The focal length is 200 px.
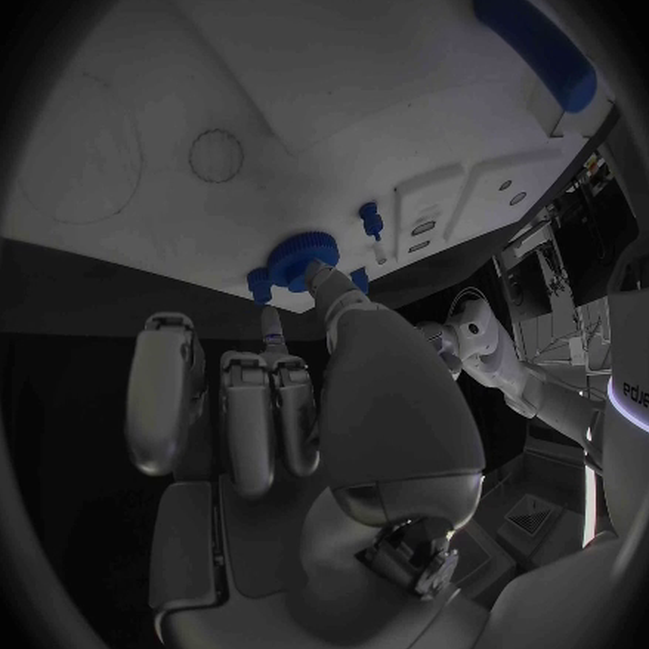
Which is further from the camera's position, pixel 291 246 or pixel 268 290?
pixel 268 290

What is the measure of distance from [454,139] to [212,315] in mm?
259

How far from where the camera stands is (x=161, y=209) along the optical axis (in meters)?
0.07

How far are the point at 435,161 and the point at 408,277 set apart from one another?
9.90 inches

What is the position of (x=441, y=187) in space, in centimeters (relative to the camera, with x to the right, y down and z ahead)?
(8.5, -8.0, 11.8)

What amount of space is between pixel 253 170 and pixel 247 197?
0.60 inches

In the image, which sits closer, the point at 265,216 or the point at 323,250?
the point at 265,216

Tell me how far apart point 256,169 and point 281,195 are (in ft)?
0.07

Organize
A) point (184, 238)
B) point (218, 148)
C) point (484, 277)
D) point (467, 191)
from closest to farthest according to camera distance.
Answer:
point (218, 148)
point (184, 238)
point (467, 191)
point (484, 277)

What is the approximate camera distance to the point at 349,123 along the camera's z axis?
0.06 metres

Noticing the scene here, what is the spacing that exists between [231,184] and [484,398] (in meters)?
1.47

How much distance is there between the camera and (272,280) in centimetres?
15.6

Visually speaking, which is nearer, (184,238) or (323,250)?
(184,238)

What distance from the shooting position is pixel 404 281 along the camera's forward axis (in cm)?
35.7

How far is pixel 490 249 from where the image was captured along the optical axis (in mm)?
317

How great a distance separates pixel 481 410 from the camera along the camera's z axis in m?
1.00

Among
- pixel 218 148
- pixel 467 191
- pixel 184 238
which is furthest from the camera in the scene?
pixel 467 191

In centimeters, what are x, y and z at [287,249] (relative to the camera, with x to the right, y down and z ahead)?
(-2.7, -4.4, 13.9)

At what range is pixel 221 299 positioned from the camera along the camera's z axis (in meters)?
0.19

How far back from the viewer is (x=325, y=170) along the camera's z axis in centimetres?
9.5

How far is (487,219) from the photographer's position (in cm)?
18.0

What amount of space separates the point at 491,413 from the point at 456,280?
98.2cm

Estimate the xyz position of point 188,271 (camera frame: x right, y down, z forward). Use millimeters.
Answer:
(-99, -32, 124)
